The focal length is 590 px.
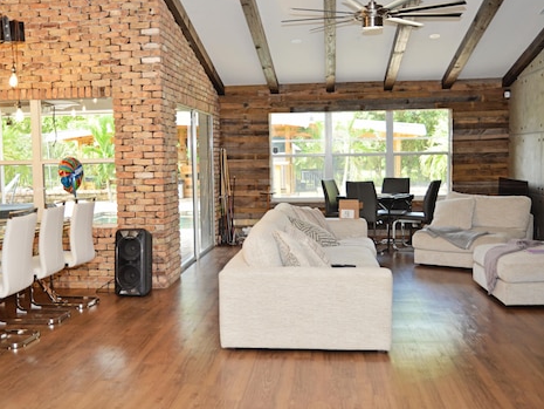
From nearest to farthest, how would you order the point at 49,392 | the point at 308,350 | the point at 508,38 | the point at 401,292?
the point at 49,392
the point at 308,350
the point at 401,292
the point at 508,38

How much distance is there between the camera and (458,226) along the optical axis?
7723 millimetres

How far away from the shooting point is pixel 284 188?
1039 cm

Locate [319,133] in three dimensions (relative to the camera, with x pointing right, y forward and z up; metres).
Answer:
(0.84, 10.32, 1.25)

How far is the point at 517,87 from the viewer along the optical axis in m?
9.14

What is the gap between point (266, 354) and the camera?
4185 mm

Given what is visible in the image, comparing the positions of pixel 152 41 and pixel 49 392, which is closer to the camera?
pixel 49 392

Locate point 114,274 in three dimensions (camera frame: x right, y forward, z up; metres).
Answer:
(-1.74, 6.41, -0.77)

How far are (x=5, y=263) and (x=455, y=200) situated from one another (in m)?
5.67

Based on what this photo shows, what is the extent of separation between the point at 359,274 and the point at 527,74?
19.9ft

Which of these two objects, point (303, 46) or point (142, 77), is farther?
point (303, 46)

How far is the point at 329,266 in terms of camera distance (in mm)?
4352

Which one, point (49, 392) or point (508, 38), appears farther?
point (508, 38)

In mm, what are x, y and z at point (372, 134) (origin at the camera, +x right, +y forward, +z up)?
(1732, 10186, 1211)

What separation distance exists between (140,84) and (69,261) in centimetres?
205

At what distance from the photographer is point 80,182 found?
21.2 feet

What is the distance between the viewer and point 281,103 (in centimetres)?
991

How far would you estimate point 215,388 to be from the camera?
3590 millimetres

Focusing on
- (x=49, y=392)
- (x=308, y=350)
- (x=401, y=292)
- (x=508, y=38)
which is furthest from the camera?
(x=508, y=38)

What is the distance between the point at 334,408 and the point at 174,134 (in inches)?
169

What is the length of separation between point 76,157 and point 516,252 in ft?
15.5

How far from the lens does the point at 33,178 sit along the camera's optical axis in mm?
6642

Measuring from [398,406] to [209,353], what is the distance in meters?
1.47
